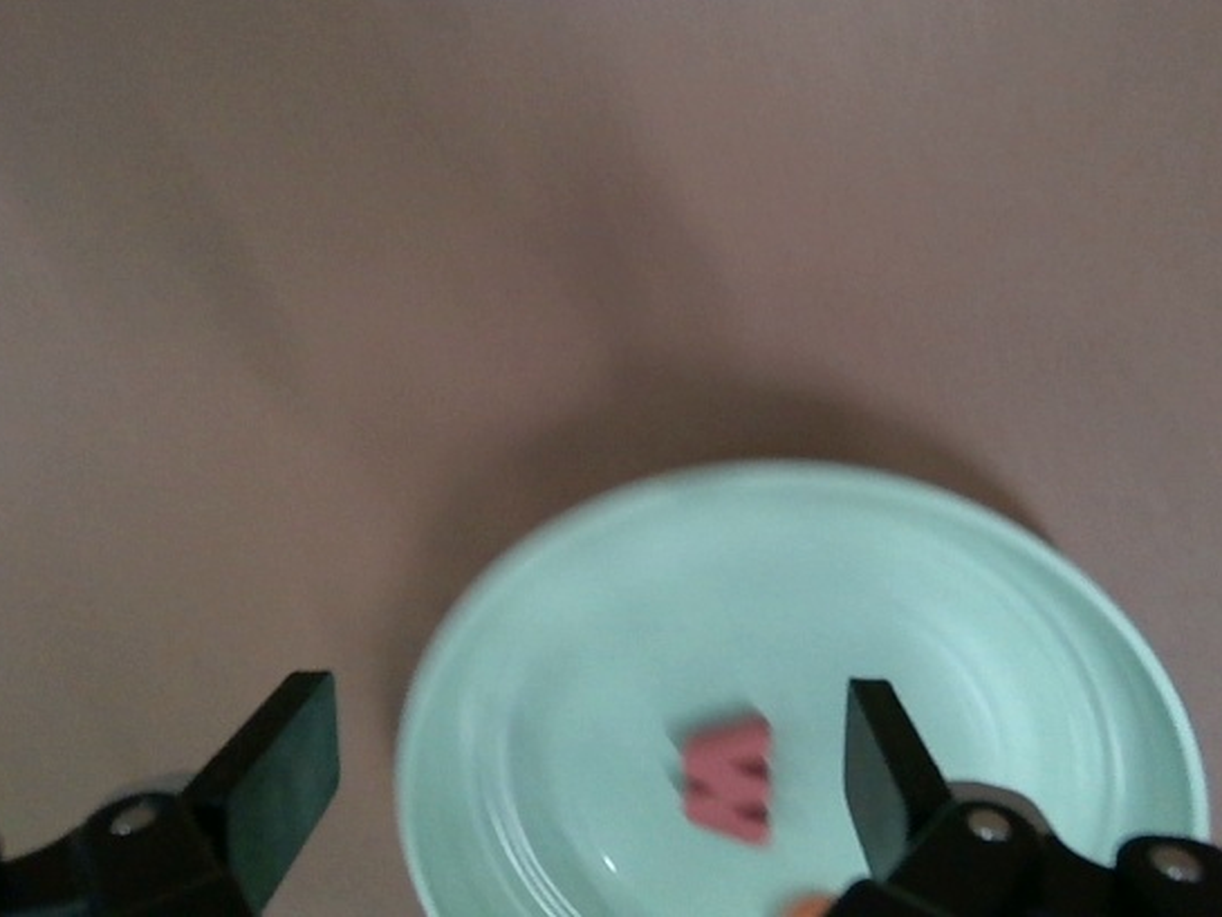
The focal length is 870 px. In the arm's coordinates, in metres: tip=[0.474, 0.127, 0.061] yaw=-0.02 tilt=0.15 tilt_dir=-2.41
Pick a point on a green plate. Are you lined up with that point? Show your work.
Green plate: pixel (1010, 606)
Where the gripper would land: (635, 569)
Gap right in the picture ≈ 0.092 m
Gap up in the picture ≈ -0.008 m
Picture right, in the arm's axes = (cos(yaw), sin(yaw)) = (cos(-0.02), sin(-0.02)) = (1.000, -0.020)
Picture up, in the arm's axes = (-sin(yaw), cos(yaw)) = (0.020, 1.000)
Move = gap right × picture right + gap up × picture up = 0.092 × (1.000, -0.020) + (-0.008) × (0.020, 1.000) = (0.092, -0.010) m
Goal = tip + move = (0.474, 0.127) + (0.092, -0.010) = (0.566, 0.117) m
Length of the move = √(0.092² + (-0.010)²) = 0.093 m
Lined up (within 0.02 m)? 0.093 ≥ 0.02, so no
